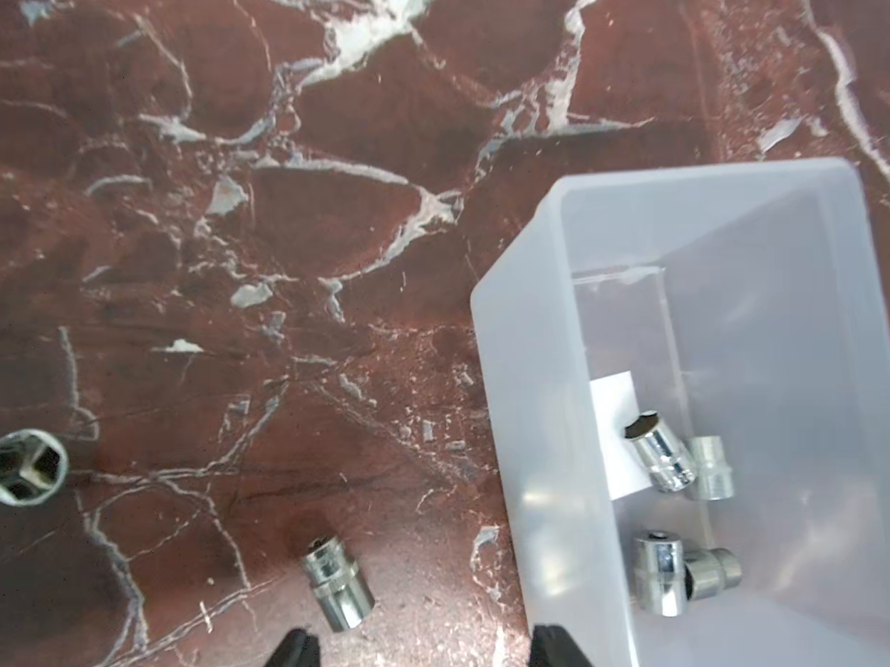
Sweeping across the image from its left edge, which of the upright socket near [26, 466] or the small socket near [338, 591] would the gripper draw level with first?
The upright socket
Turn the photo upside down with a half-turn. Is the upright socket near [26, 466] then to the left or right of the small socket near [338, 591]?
Right
